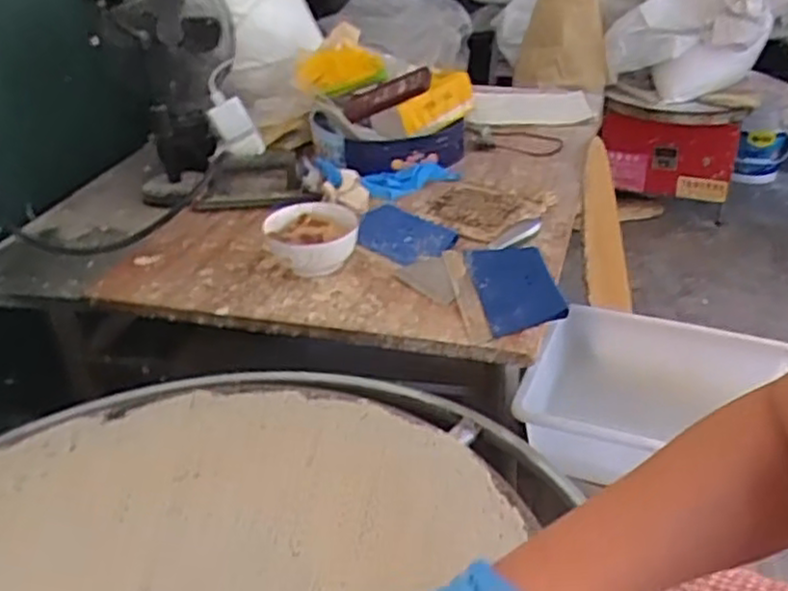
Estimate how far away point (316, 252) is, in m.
0.91
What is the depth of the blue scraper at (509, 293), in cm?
91.0
